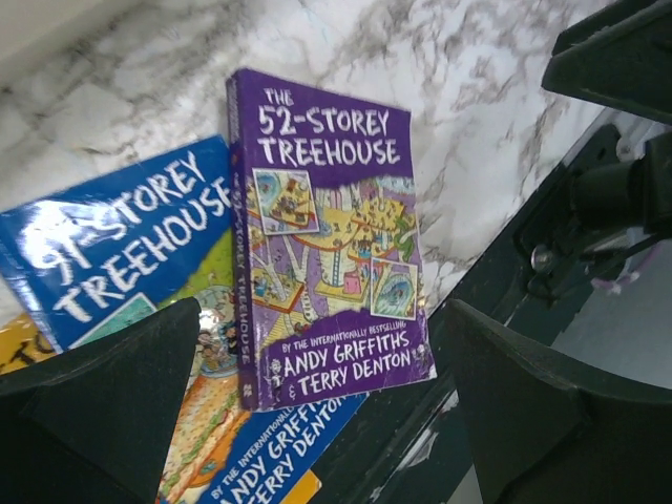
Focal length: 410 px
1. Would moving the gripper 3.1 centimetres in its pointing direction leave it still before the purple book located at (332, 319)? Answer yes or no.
Yes
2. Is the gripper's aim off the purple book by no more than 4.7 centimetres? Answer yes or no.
No
